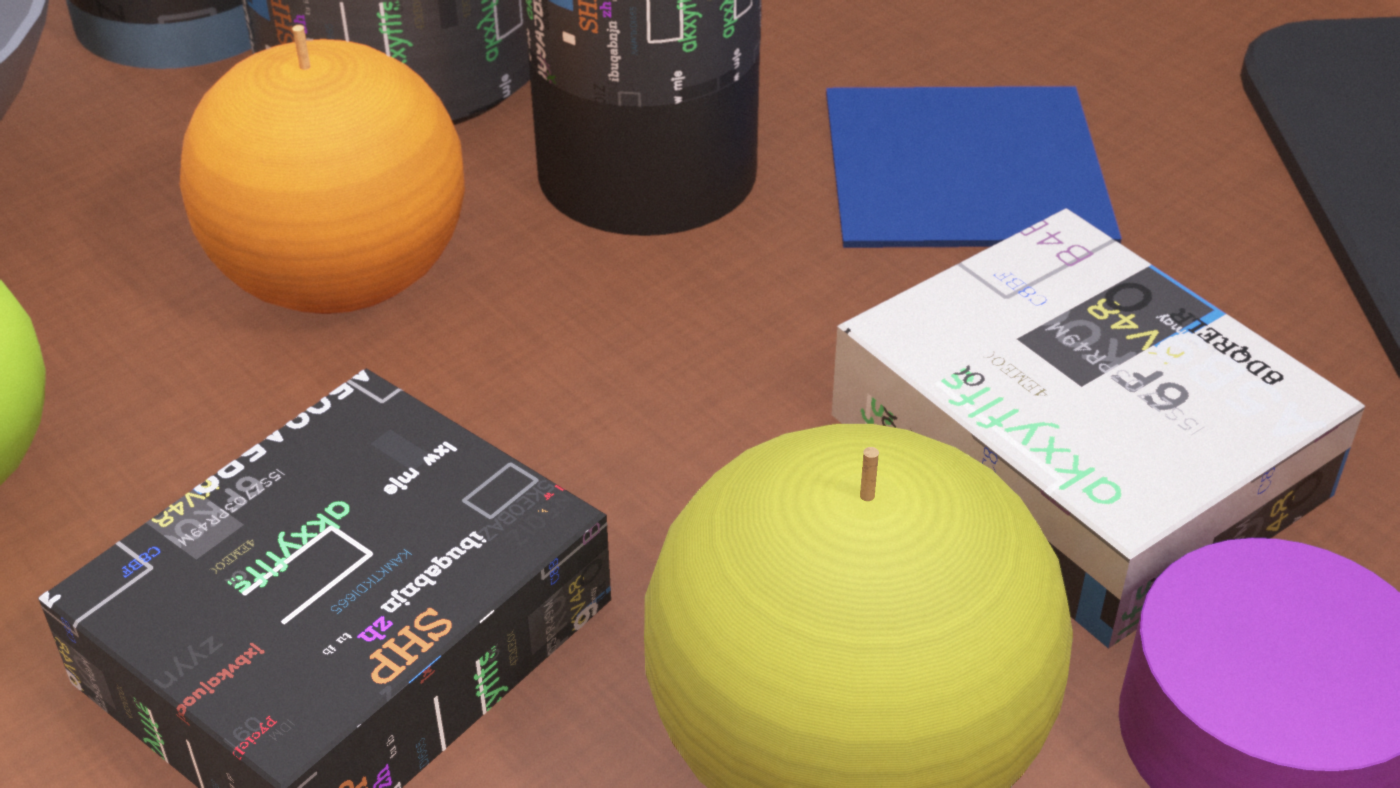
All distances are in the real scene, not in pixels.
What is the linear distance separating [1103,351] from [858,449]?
0.333 ft

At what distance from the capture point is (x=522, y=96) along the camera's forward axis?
508mm

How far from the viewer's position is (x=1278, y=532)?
380mm

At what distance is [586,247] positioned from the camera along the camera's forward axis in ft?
1.497

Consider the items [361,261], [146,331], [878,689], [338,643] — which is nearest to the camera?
[878,689]

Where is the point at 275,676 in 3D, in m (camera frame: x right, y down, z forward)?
(-0.077, 0.051, 0.319)

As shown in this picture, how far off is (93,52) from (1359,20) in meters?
0.375

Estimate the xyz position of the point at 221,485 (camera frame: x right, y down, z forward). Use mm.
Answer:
(-96, 18, 355)

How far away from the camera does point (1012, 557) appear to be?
29.3cm

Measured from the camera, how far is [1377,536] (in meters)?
0.381

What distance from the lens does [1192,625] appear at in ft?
1.080

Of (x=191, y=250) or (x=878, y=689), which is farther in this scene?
(x=191, y=250)

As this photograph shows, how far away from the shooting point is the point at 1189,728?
1.033 feet

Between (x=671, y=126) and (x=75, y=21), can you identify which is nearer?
(x=671, y=126)

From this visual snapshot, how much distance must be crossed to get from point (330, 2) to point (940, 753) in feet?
0.899

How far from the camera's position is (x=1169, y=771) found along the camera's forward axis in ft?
1.068

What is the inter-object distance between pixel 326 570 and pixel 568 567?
47 millimetres
